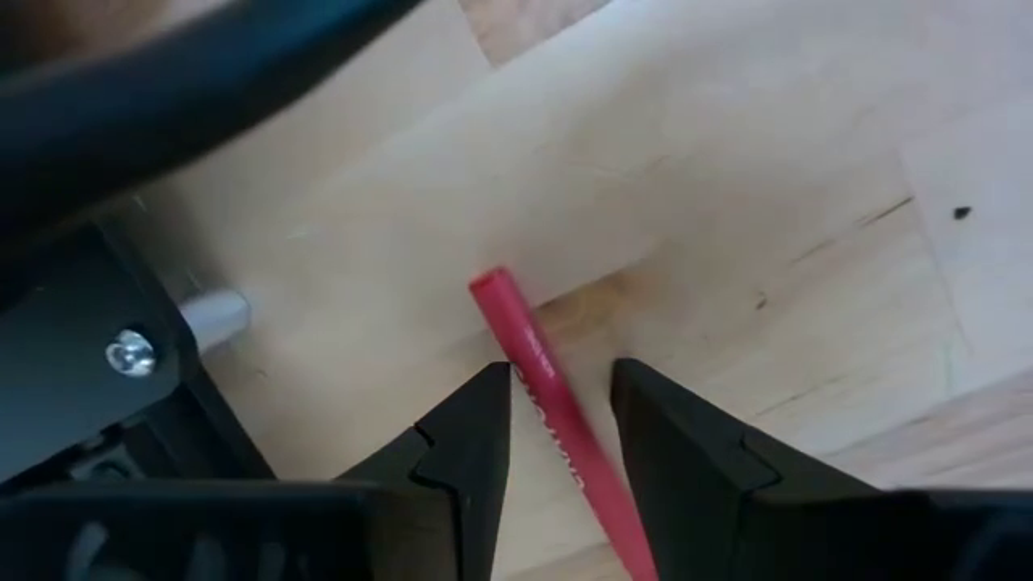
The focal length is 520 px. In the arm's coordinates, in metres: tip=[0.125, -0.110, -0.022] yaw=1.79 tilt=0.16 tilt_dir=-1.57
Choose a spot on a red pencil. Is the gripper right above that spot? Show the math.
Red pencil: pixel (546, 401)
Where the gripper would land: (568, 387)
Error right in the image: about -0.004 m
Error up in the image: about 0.001 m
Image right, in the arm's axes = (cos(yaw), sin(yaw)) = (cos(1.79), sin(1.79)) = (-0.217, 0.976)
Image up, in the arm's axes = (-sin(yaw), cos(yaw)) = (-0.976, -0.217)
Move = error right * image right + error up * image up = -0.004 * (-0.217, 0.976) + 0.001 * (-0.976, -0.217) = (0.000, -0.004) m
New position = tip + move = (0.125, -0.110) + (0.000, -0.004) = (0.125, -0.114) m
Length of the move = sqrt(0.000^2 + (-0.004)^2) = 0.004 m
Lined up (within 0.02 m)? 0.004 < 0.02, so yes
